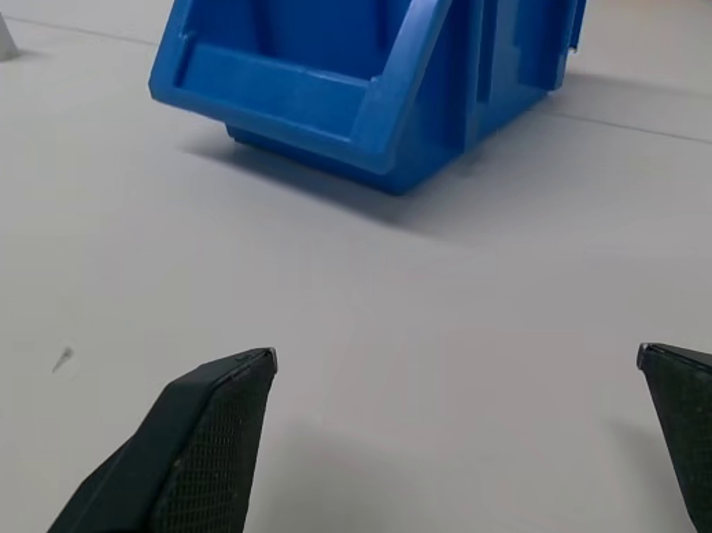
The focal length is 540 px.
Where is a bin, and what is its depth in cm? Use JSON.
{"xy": [372, 85], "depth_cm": 17.2}
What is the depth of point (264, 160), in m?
0.229
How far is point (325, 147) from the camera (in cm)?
17.8
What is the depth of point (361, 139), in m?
0.170
